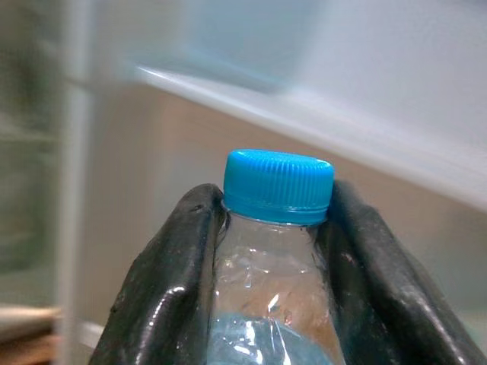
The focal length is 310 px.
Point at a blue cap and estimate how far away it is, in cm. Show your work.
Pixel: (271, 186)
Edge pixels: (225, 179), (330, 194)
Size in pixels = √((330 − 225)² + (194 − 179)²) = 106 px
Actual size ≈ 2.9 cm
Depth = focal length × actual size / size in pixels = 310 × 2.9 / 106 = 8.5 cm
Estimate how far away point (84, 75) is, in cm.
23.9
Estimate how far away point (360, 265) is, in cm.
6.3
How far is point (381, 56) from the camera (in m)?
0.187
